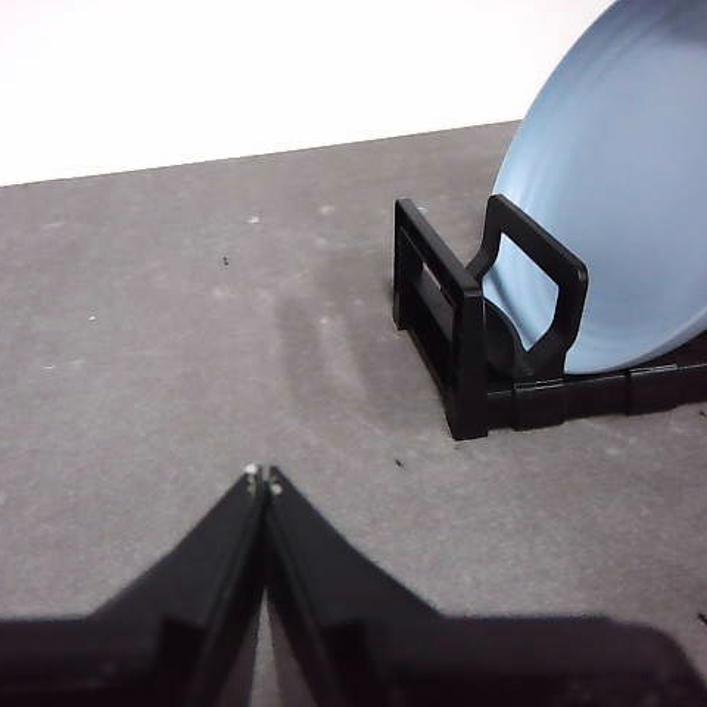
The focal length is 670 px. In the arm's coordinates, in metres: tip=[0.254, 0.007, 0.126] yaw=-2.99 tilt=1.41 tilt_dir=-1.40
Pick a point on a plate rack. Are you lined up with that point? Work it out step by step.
Plate rack: at (473, 332)
Spot straight below the gripper: below the image
Offset right in the image ≈ 0.086 m
Offset up in the image ≈ 0.155 m
Image right, in the arm's axes = (cos(yaw), sin(yaw)) = (cos(-2.99), sin(-2.99)) = (-0.989, -0.151)
Image up, in the arm's axes = (-sin(yaw), cos(yaw)) = (0.151, -0.989)
Move = offset right · image right + offset up · image up = 0.086 · (-0.989, -0.151) + 0.155 · (0.151, -0.989) = (-0.062, -0.166) m
Target = tip + move = (0.254, 0.007) + (-0.062, -0.166) = (0.192, -0.159) m
Length of the move = √((-0.062)² + (-0.166)²) = 0.177 m
Lined up (within 0.02 m)? 0.177 ≥ 0.02, so no
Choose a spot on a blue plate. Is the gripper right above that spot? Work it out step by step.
Blue plate: at (620, 193)
Spot straight below the gripper: below the image
Offset right in the image ≈ 0.184 m
Offset up in the image ≈ 0.241 m
Image right, in the arm's axes = (cos(yaw), sin(yaw)) = (cos(-2.99), sin(-2.99)) = (-0.989, -0.151)
Image up, in the arm's axes = (-sin(yaw), cos(yaw)) = (0.151, -0.989)
Move = offset right · image right + offset up · image up = 0.184 · (-0.989, -0.151) + 0.241 · (0.151, -0.989) = (-0.146, -0.266) m
Target = tip + move = (0.254, 0.007) + (-0.146, -0.266) = (0.108, -0.259) m
Length of the move = √((-0.146)² + (-0.266)²) = 0.303 m
Lined up (within 0.02 m)? 0.303 ≥ 0.02, so no
